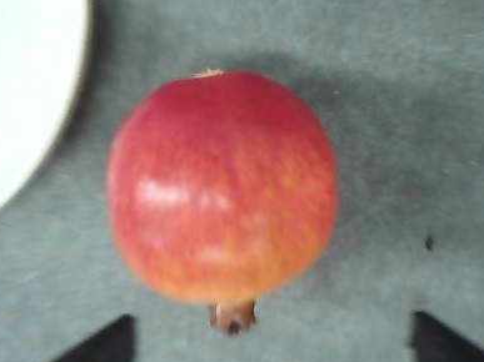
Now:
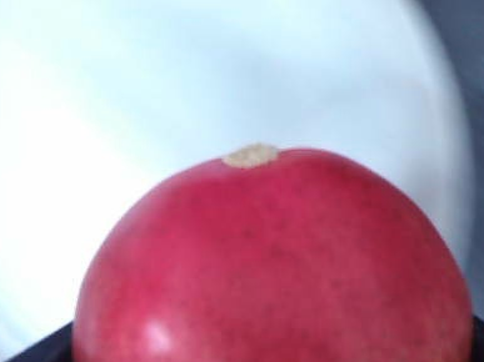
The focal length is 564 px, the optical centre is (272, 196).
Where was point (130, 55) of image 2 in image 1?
out of view
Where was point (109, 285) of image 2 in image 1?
moved
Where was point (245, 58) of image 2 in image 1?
out of view
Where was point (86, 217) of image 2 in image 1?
out of view
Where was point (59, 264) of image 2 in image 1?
out of view
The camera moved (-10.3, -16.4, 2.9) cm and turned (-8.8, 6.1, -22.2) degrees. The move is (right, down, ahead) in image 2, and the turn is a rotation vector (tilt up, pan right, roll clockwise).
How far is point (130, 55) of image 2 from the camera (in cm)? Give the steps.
Match in image 1: out of view, so can't triangulate
Estimated depth ≈ 20.2 cm
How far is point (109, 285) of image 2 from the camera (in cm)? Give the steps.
Match in image 1: it moved, so can't triangulate
Estimated depth ≈ 9.3 cm
